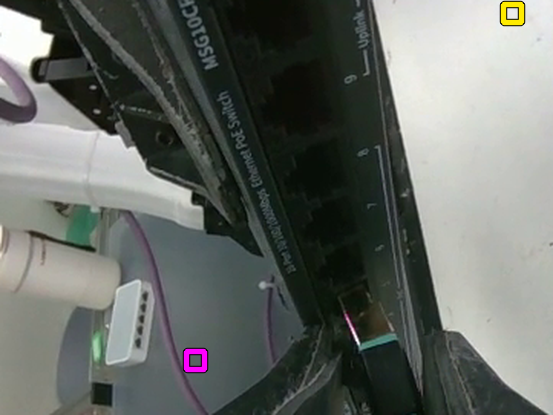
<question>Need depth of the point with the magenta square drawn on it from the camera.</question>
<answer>30.0 inches</answer>
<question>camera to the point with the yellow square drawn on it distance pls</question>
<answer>20.7 inches</answer>
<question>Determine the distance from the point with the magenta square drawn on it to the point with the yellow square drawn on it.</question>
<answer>19.4 inches</answer>
